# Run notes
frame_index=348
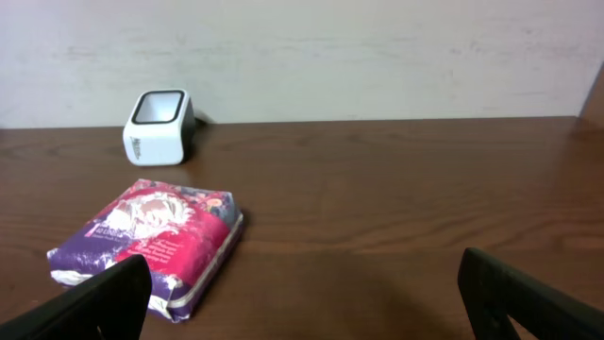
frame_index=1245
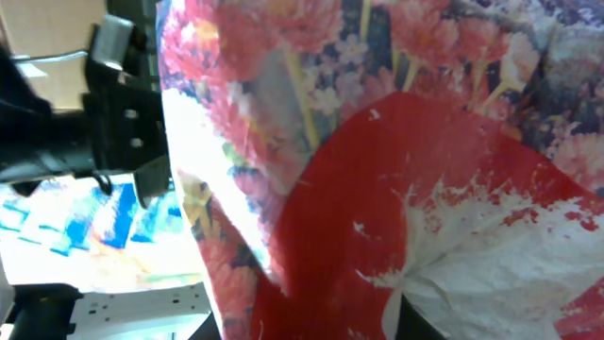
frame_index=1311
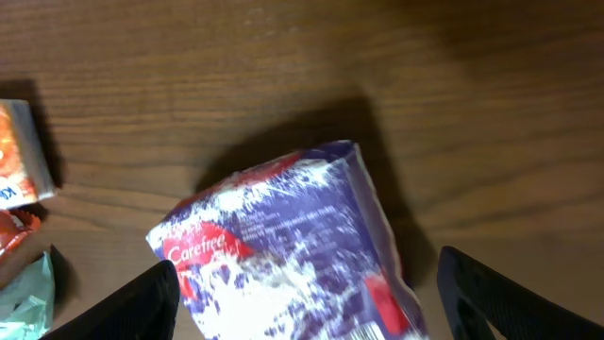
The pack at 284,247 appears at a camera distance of 15.4 centimeters.
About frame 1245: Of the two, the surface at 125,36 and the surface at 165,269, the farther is the surface at 165,269.
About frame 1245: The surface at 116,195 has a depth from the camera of 95.2 centimeters.
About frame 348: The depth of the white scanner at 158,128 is 45.3 centimeters.
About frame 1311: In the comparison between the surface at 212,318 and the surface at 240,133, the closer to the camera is the surface at 212,318.
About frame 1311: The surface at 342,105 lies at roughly 19.0 centimeters from the camera.
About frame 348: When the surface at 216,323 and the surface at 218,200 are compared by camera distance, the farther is the surface at 218,200.
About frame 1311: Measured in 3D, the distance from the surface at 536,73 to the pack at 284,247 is 16.8 centimeters.
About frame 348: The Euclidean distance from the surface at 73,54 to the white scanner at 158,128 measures 26.3 centimeters.
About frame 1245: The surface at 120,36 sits 25.7 centimeters from the camera.
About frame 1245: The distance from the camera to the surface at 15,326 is 37.1 centimeters.
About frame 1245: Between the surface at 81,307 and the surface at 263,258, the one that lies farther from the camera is the surface at 81,307.
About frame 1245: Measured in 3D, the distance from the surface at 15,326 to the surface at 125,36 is 38.0 centimeters.
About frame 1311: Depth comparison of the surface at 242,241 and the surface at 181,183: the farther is the surface at 181,183.
